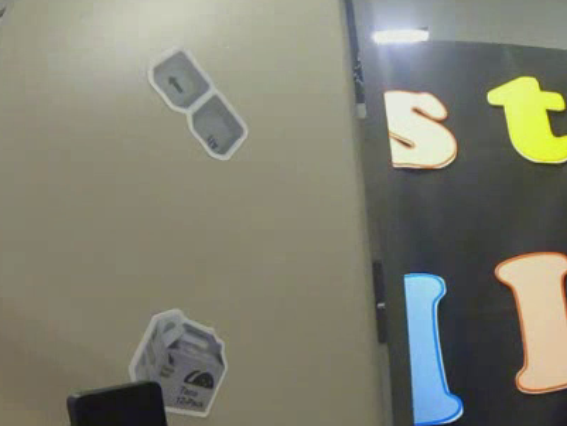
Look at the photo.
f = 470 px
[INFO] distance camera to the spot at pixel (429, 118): 93.2 cm
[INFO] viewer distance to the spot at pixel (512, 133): 90.9 cm
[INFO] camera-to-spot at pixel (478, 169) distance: 88.3 cm
